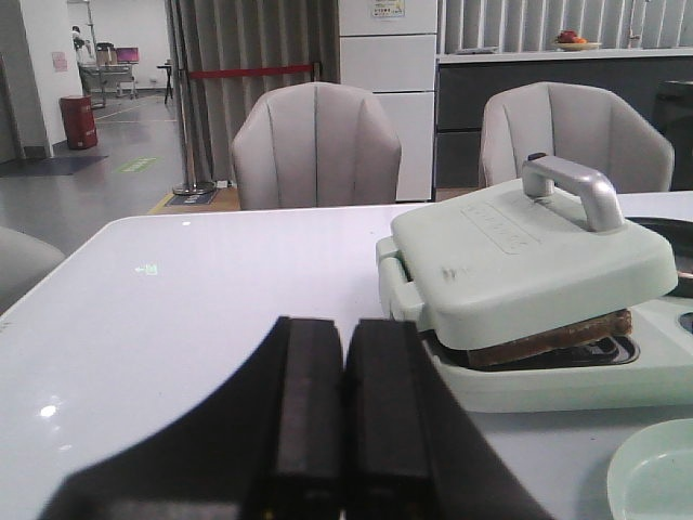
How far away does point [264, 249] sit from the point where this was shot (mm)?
I'd estimate 750 millimetres.
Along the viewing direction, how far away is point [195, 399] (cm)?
43.3 centimetres, roughly.
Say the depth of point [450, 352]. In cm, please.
The depth is 37.8 centimetres.
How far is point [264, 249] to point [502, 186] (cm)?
approx 35.4 centimetres
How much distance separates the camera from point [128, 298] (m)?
About 0.615 metres from the camera.
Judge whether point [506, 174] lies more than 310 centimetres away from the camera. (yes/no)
No.
